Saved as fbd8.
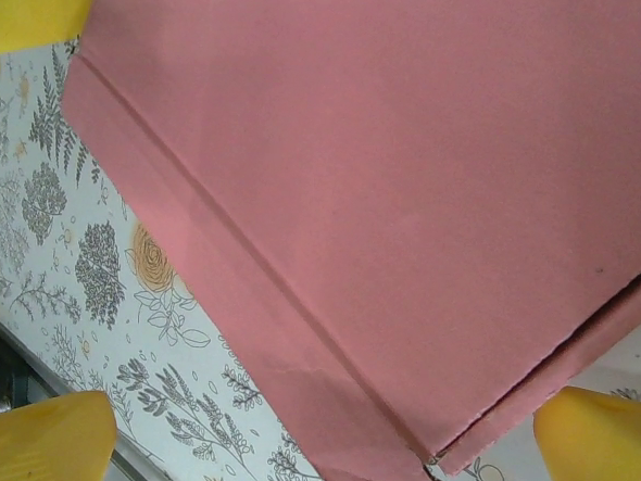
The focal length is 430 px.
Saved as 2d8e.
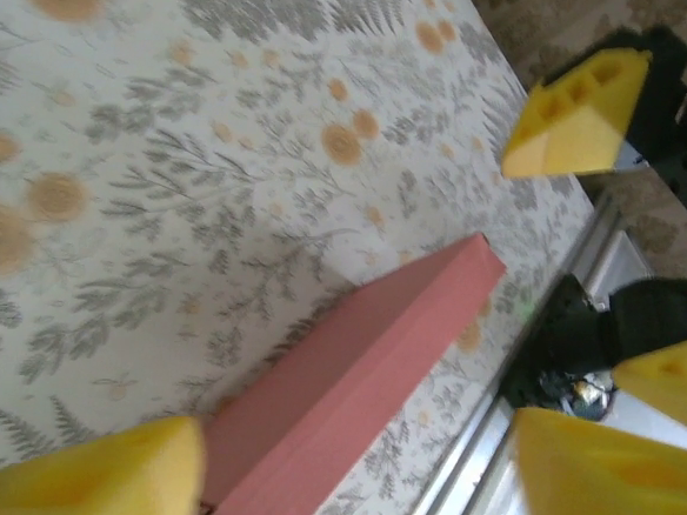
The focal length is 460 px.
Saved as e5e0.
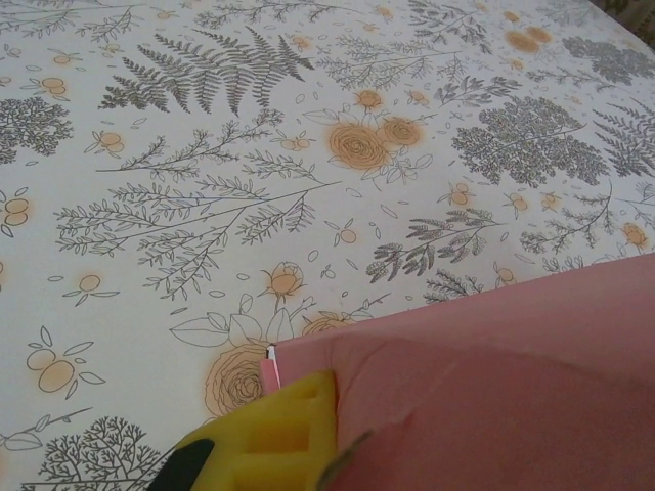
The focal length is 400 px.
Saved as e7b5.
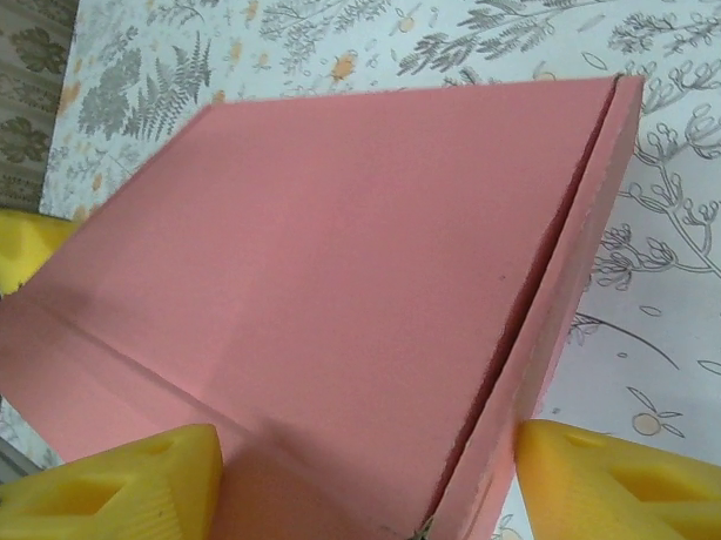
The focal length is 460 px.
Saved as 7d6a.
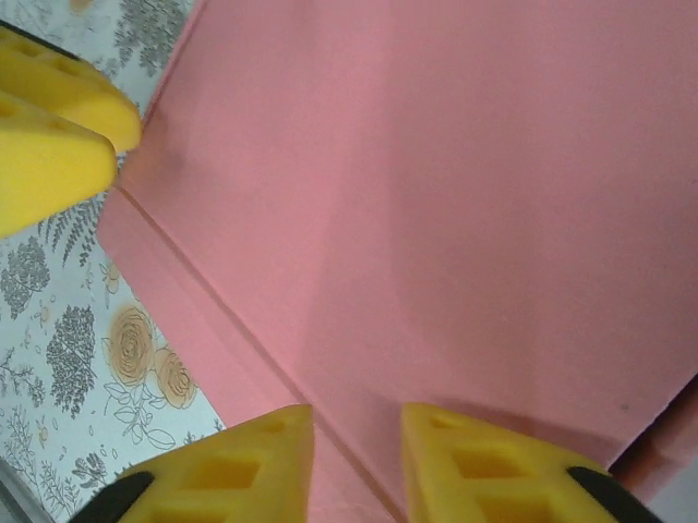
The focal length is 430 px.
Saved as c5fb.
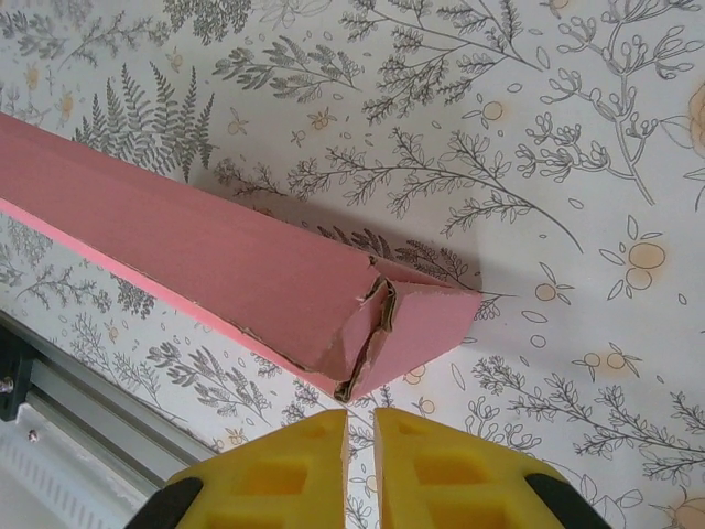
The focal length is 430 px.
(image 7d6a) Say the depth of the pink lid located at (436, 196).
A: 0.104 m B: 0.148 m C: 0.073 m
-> A
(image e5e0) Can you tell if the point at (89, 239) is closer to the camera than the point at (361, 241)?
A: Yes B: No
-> A
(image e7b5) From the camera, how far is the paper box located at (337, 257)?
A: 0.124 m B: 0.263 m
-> A
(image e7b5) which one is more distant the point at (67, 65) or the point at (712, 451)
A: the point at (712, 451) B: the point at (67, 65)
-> B
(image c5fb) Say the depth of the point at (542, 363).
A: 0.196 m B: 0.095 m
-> A
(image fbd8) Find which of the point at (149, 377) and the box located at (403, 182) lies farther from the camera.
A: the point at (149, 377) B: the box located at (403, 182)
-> A
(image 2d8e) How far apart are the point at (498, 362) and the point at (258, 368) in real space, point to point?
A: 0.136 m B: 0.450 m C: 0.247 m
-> C
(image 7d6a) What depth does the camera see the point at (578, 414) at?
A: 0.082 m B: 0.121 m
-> A
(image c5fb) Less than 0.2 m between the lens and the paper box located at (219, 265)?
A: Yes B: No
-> A
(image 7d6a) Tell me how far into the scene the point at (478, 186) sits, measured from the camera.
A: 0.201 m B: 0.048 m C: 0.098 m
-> C
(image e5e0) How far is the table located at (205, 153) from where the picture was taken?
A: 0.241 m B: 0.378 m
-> A
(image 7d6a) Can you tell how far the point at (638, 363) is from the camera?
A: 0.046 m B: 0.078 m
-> B
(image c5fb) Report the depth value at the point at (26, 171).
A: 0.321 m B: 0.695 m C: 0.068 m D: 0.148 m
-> D
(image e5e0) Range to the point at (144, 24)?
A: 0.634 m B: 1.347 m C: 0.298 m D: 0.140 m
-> C
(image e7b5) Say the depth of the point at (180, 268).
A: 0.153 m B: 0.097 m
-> A
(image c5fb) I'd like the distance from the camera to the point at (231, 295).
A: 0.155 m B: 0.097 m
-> B
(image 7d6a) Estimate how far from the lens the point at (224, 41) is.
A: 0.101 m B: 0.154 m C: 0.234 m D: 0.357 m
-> B
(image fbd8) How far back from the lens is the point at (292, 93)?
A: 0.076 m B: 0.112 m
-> B
